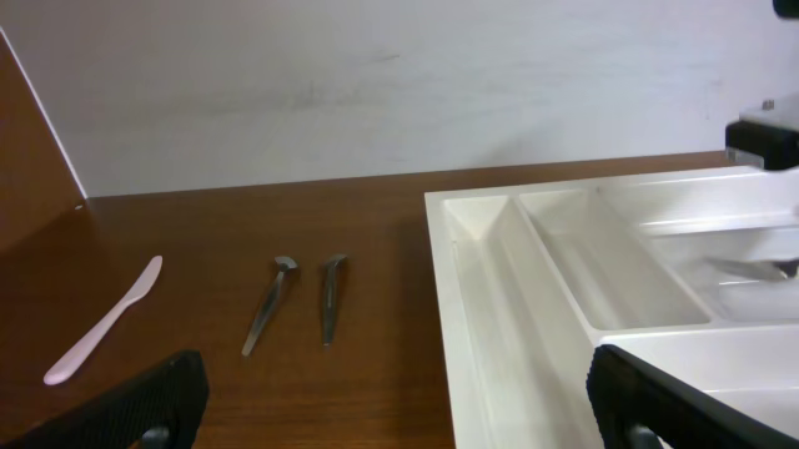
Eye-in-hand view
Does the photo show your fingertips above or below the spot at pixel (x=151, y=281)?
In the photo, the fingertips are below the spot at pixel (x=151, y=281).
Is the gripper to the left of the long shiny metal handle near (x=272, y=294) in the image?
no
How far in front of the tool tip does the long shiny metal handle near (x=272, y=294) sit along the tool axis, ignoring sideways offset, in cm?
I'd say 25.2 cm.
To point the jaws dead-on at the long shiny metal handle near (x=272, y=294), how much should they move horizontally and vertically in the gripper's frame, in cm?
Go 12.5 cm left and 16.1 cm down.
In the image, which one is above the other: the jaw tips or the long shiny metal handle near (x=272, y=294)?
The long shiny metal handle near (x=272, y=294) appears above the jaw tips in the image.
